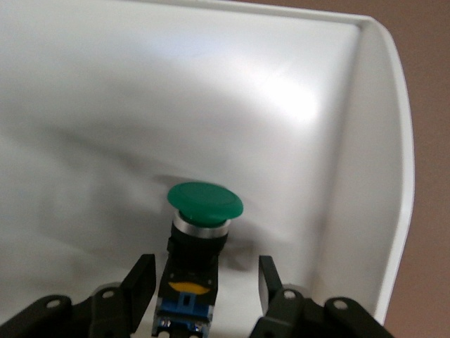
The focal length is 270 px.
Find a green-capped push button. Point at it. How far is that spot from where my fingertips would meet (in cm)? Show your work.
Where the fingertips would meet: pixel (208, 269), depth ~ 16.4 cm
Green-capped push button: pixel (205, 204), depth ~ 13.7 cm
Ahead = object depth - fingertip depth = 13.7 - 16.4 = -2.7 cm
Right of the fingertips ~ 0.0 cm
Down from the fingertips ~ -4.2 cm
Distance = sqrt(ahead**2 + right**2 + down**2) = sqrt((-2.7)**2 + 0.0**2 + (-4.2)**2) = 5.0 cm
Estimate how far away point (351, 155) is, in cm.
14.4
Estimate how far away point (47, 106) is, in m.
0.146
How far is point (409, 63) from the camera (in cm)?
21.6
